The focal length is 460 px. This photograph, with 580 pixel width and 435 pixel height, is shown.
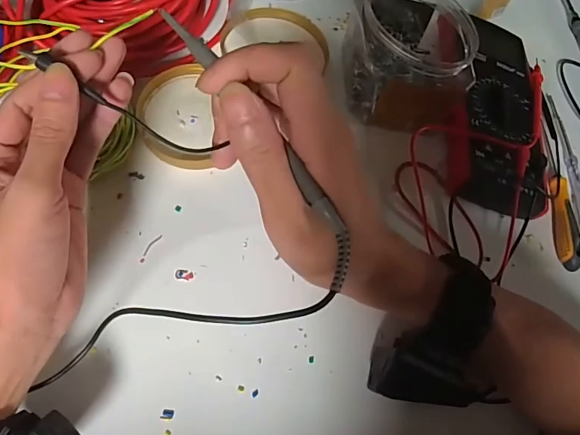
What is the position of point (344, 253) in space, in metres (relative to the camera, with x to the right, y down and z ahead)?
(0.025, 0.016, 0.212)

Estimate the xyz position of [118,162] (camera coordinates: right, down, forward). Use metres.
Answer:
(-0.118, -0.041, 0.309)

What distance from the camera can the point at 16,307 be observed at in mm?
178

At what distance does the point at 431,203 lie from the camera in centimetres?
34.4

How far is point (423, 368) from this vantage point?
0.260 metres

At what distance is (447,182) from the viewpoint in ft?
1.134

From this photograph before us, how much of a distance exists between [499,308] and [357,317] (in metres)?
0.099

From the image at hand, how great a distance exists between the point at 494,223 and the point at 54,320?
0.321 metres

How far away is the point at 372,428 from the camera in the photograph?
0.282 metres

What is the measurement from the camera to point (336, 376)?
0.289 metres

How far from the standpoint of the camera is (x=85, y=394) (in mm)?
261

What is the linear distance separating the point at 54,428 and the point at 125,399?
0.062 meters

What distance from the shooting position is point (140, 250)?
298mm

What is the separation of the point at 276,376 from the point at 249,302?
52mm

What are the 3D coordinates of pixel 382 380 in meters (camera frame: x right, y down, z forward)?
(0.060, 0.092, 0.263)

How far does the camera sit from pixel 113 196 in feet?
1.014
